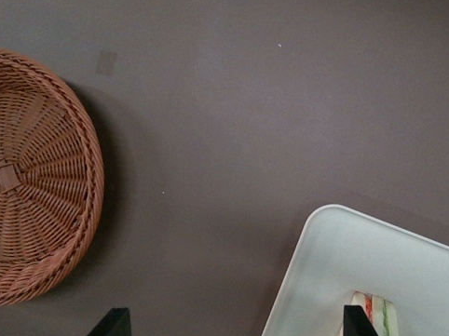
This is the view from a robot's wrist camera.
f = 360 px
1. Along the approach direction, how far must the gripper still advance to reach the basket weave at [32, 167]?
288mm
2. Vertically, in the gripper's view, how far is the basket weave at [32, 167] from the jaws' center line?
21mm up
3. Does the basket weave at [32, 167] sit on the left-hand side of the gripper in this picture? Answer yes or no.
yes
